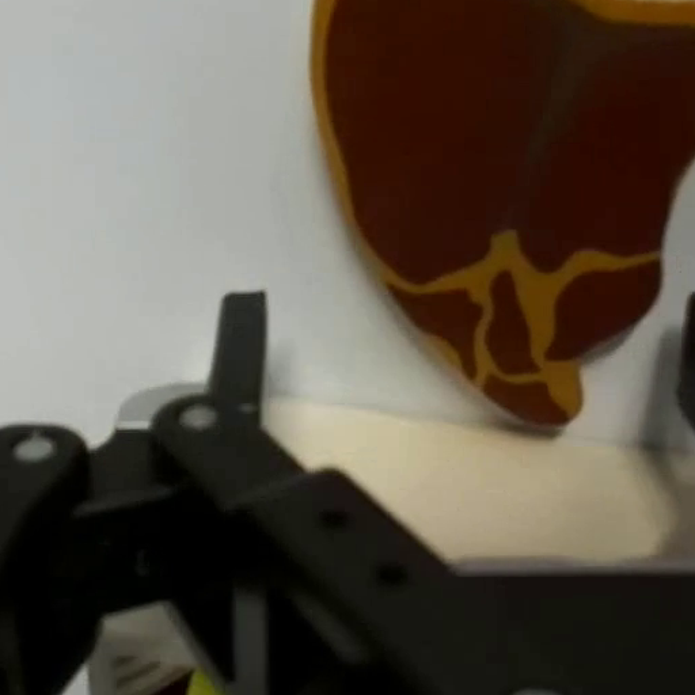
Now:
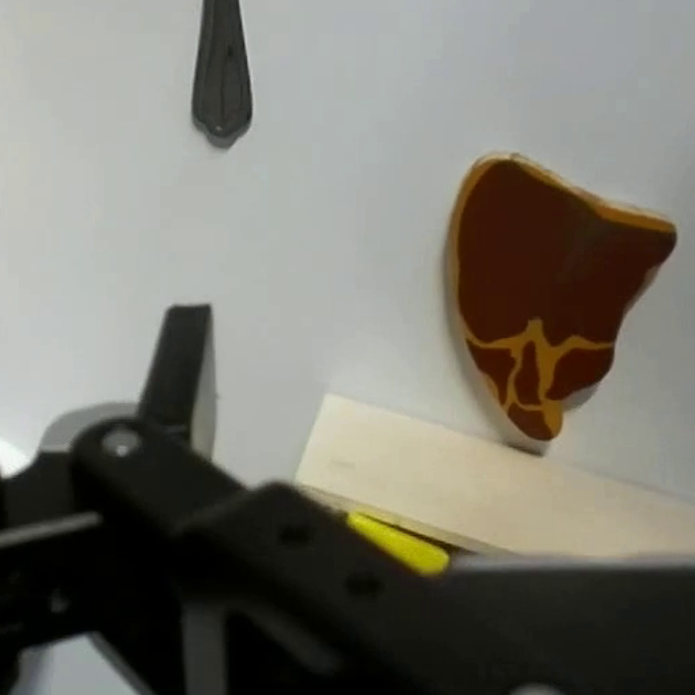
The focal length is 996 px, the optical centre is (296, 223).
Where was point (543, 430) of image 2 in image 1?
[551, 410]
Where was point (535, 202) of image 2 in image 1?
[465, 10]
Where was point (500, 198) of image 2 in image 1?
[393, 13]
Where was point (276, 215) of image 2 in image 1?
[6, 115]
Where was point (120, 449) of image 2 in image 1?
on the gripper
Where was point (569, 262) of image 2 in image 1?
[552, 118]
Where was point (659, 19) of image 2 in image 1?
out of view
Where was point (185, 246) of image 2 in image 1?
out of view
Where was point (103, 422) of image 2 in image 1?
on the gripper
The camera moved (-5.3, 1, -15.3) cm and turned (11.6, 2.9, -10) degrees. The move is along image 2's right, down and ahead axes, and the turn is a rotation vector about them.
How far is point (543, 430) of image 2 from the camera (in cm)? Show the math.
Same point in image 1: (551, 410)
Lens distortion: small
With the camera's turn undone = (551, 410) rotated by (-11.6, -2.9, 10) degrees = (457, 666)
Parallax in y = 666 - 430 = 236 px
Pixels from centre = 666 - 223 = 443 px
Depth = (focal length * move down - pixels from centre * move ahead) / parallax = (996 * 1 - 443 * (-15.3)) / 236 = (996 - (-6777.9)) / 236 = 7773.9 / 236 = 32.9 cm
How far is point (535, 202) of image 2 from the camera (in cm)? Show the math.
Same point in image 1: (465, 10)
Lens distortion: small
With the camera's turn undone = (465, 10) rotated by (-11.6, -2.9, 10) degrees = (427, 242)
Parallax in x = 427 - 535 = -108 px
Pixels from centre = 427 - 296 = 131 px
Depth = (focal length * move right - pixels from centre * move ahead) / parallax = (996 * (-5.3) - 131 * (-15.3)) / (-108) = (-5278.8 - (-2004.3)) / (-108) = -3274.5 / (-108) = 30.3 cm
